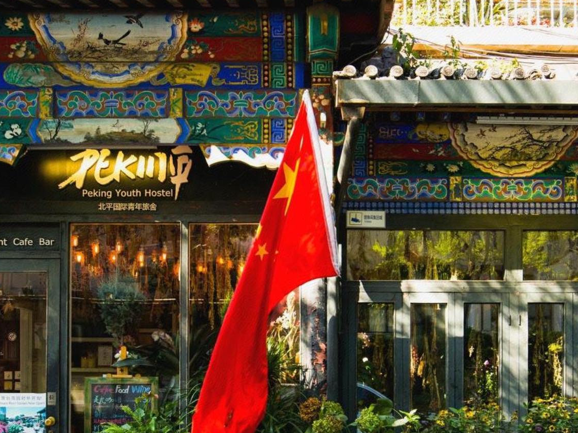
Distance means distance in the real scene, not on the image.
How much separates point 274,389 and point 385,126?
2740 mm

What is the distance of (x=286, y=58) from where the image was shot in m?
7.10

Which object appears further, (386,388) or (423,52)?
(423,52)

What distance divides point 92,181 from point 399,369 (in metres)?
3.55

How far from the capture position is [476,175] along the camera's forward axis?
7.48 meters

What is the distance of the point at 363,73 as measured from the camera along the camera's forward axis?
676 cm

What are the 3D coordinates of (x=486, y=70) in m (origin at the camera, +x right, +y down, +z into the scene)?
(1.83, -1.35, 6.99)

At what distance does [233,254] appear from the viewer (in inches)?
296

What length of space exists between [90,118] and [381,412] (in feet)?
12.3

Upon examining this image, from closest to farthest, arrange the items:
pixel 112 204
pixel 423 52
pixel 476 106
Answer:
pixel 476 106
pixel 112 204
pixel 423 52

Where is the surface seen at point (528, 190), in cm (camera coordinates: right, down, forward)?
(239, -26, 745)

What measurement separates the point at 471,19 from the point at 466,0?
0.69 meters

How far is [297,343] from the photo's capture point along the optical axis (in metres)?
7.19

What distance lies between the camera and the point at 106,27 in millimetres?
7005

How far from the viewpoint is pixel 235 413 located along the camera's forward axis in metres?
5.59

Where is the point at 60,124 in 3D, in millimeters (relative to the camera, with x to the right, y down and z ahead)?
(-2096, -842, 7133)

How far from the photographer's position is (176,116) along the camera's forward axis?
23.2ft

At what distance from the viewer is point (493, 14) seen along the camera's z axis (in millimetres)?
12614

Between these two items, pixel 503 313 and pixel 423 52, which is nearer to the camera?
pixel 503 313

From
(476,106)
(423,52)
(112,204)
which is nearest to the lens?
(476,106)

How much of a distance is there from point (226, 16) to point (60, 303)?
318 cm

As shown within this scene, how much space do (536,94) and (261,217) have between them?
2570 millimetres
